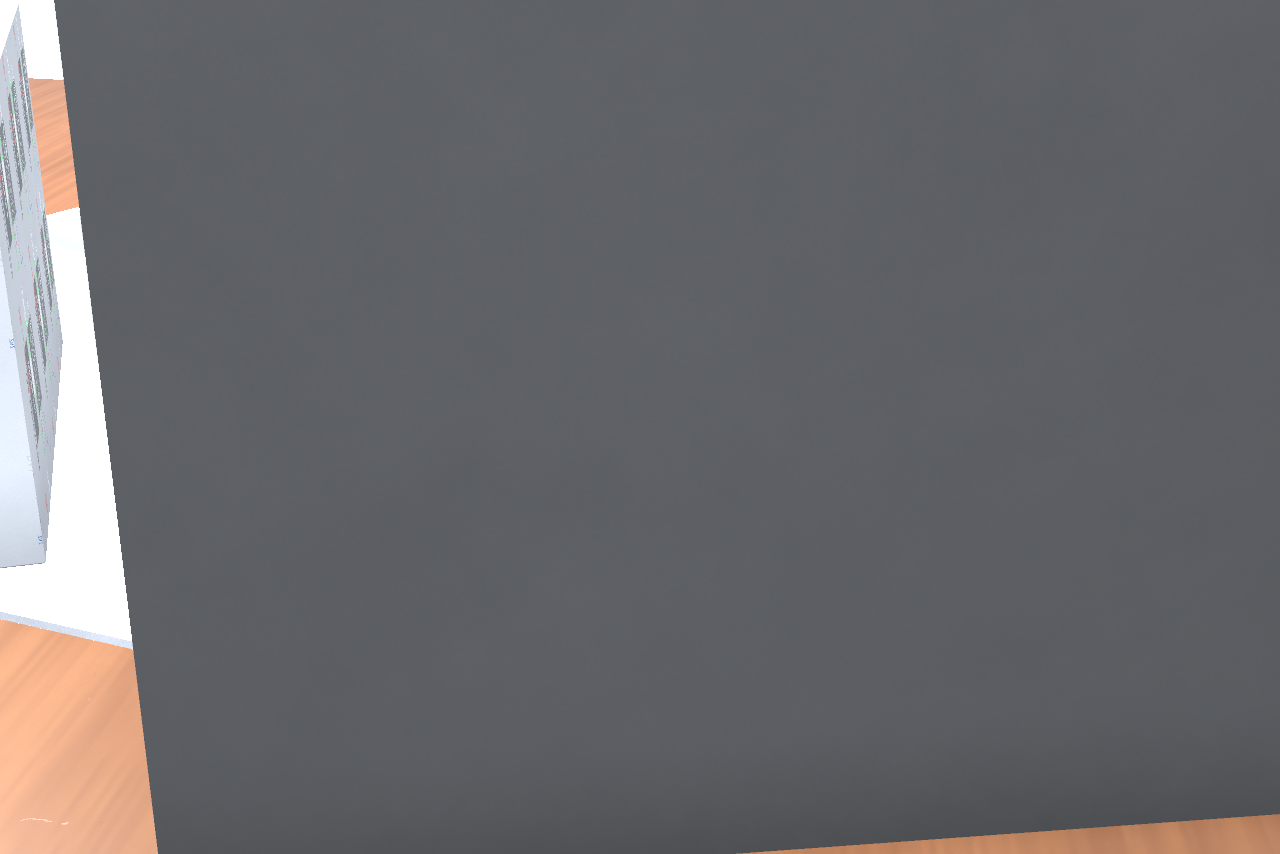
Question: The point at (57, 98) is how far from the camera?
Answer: 1203 mm

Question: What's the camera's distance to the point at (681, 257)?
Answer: 332 mm

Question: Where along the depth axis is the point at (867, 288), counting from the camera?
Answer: 341 mm

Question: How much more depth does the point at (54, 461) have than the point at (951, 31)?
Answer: 281 mm

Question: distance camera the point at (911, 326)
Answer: 346 mm

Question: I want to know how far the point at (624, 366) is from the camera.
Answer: 340 mm

